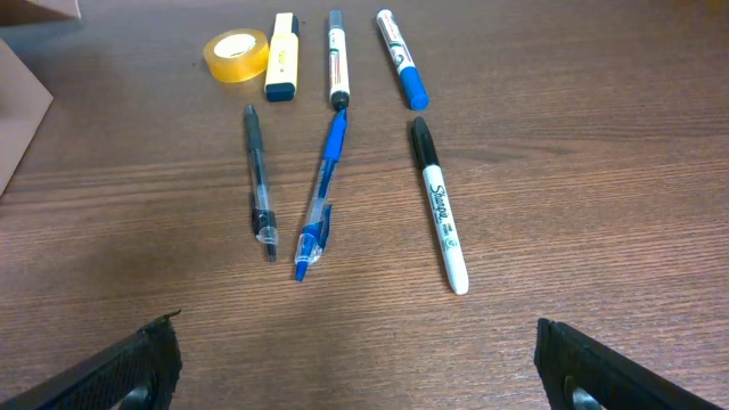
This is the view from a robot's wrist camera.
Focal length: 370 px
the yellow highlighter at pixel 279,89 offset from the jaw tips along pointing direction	23.8 centimeters.
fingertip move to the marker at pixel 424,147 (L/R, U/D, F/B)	4.2 centimeters right, 0.0 centimeters up, 17.8 centimeters forward.
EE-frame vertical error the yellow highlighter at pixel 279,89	3.1 centimeters up.
